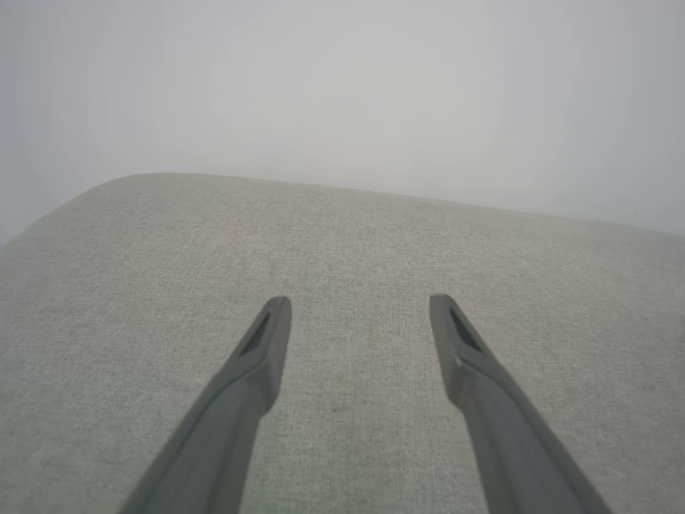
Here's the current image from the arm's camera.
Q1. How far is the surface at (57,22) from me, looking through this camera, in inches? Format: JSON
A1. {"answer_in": 20.8}

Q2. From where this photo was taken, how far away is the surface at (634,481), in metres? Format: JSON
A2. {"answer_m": 0.159}

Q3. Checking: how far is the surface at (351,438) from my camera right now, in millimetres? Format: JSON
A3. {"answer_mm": 172}

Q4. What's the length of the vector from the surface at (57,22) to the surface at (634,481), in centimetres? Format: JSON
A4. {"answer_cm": 82.2}

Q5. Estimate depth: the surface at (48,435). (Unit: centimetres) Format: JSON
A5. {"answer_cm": 16.9}

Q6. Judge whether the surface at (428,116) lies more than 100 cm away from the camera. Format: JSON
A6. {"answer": false}

